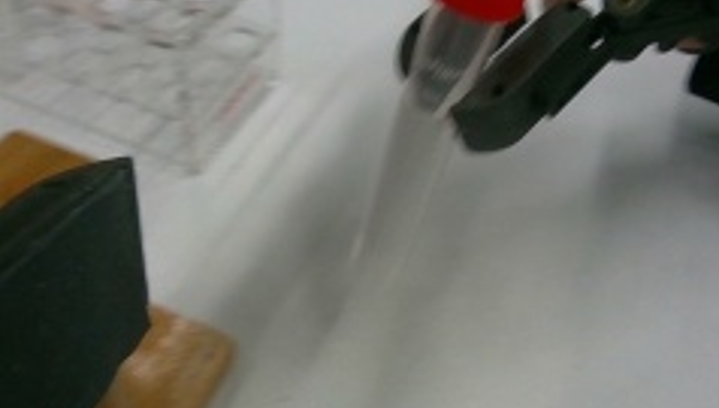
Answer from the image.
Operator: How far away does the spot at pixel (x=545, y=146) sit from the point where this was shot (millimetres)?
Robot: 336 mm
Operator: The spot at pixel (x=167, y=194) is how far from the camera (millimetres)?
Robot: 293 mm
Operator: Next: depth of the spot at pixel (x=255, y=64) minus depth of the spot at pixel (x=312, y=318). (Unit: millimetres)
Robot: 57 mm
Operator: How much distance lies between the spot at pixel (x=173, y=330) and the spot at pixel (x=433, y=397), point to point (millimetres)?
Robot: 95 mm
